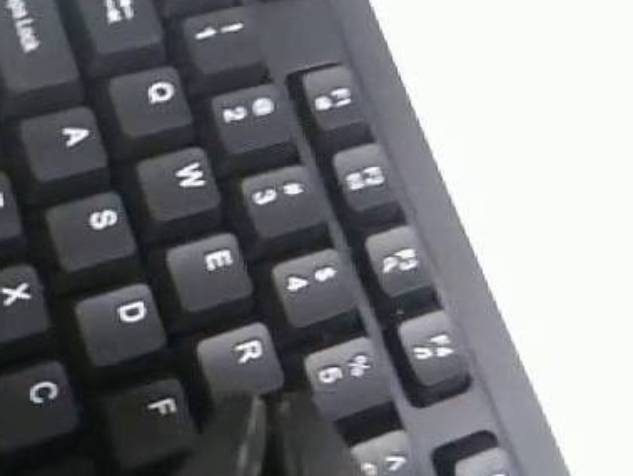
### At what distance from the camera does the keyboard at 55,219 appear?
15.1 centimeters

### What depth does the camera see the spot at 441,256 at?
17.2 centimeters

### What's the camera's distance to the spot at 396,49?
21.1 centimeters

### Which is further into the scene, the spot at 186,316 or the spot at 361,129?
the spot at 361,129

